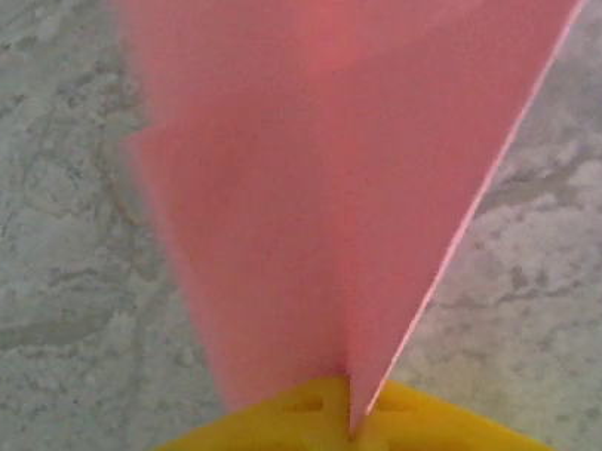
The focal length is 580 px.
How far ahead of the fingertips, along the approach axis, is the pink paper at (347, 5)?
A) 7.5 cm
B) 4.3 cm
C) 2.5 cm
D) 13.1 cm
C
Is the closest approach of the TCP's axis to the pink paper within 3 cm?
A) No
B) Yes
A
